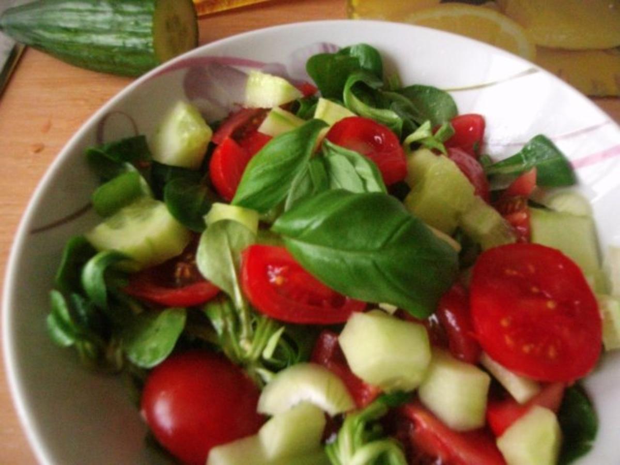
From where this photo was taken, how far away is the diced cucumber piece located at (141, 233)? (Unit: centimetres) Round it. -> 32cm.
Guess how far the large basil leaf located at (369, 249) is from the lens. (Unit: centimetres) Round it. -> 27cm.
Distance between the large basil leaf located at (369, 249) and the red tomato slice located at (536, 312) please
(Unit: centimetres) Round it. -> 6cm.
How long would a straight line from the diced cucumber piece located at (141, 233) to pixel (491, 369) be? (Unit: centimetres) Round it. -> 13cm.
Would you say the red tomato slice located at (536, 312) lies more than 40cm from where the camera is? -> No.
